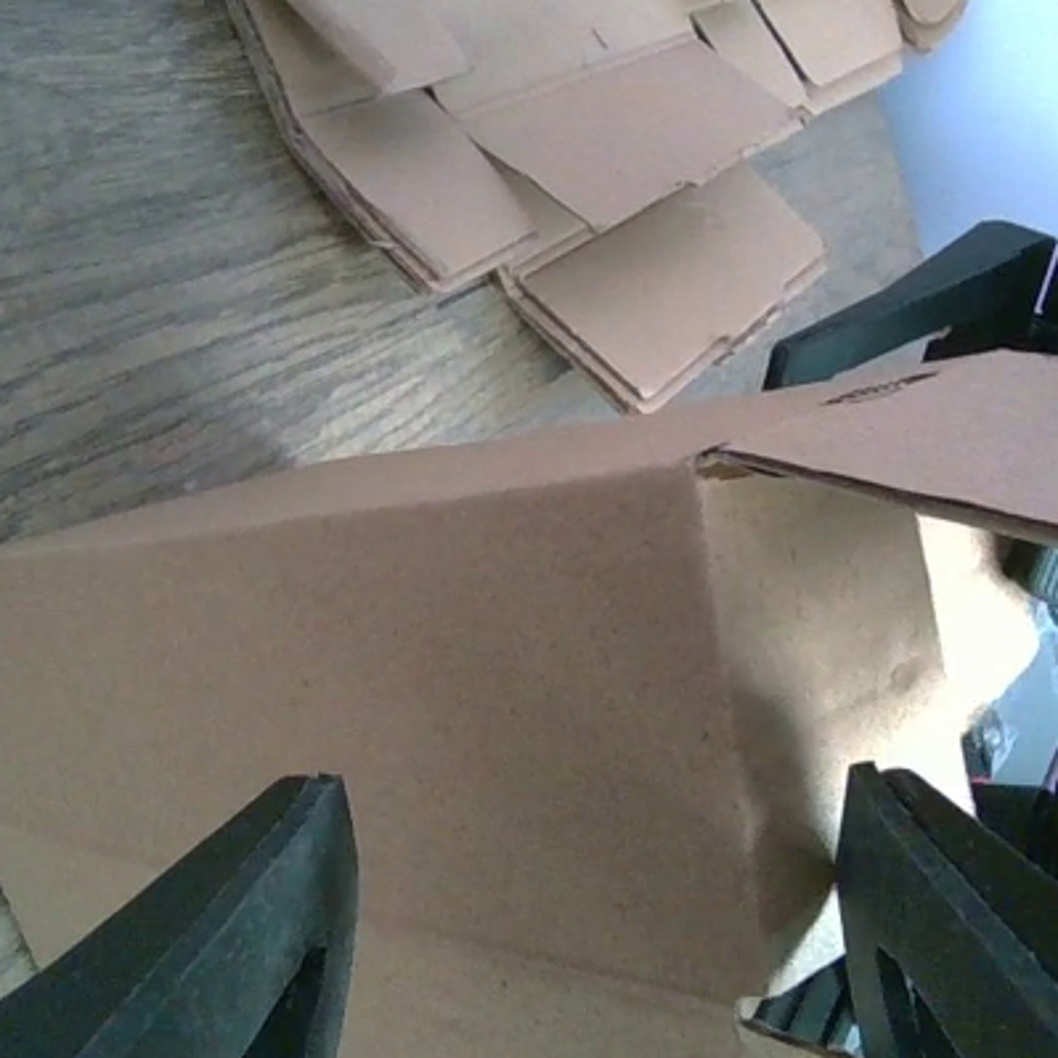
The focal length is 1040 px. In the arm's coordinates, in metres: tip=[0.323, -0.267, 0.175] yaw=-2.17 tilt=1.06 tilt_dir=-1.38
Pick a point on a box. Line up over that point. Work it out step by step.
Box: pixel (595, 658)
Spot straight below the gripper: (598, 833)
Error right in the image ≈ -0.004 m
Error up in the image ≈ 0.016 m
Image right, in the arm's axes = (cos(yaw), sin(yaw)) = (cos(-2.17), sin(-2.17)) = (-0.564, -0.826)
Image up, in the arm's axes = (-sin(yaw), cos(yaw)) = (0.826, -0.564)
Move = error right × image right + error up × image up = -0.004 × (-0.564, -0.826) + 0.016 × (0.826, -0.564) = (0.015, -0.006) m
Target = tip + move = (0.323, -0.267) + (0.015, -0.006) = (0.338, -0.273) m
Distance to move = √(0.015² + (-0.006)²) = 0.016 m
Lined up to begin with (within 0.02 m)? 0.016 < 0.02, so yes
